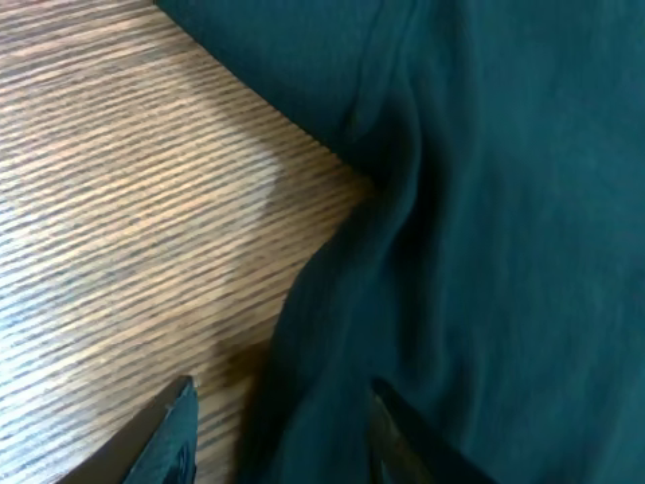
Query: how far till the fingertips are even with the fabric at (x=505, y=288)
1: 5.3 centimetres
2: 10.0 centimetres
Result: 1: 5.3 centimetres
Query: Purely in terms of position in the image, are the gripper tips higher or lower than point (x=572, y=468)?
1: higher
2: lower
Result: 1: higher
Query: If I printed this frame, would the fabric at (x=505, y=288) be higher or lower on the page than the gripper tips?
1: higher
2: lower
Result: 1: higher
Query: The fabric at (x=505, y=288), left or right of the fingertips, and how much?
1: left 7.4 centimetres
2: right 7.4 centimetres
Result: 2: right 7.4 centimetres
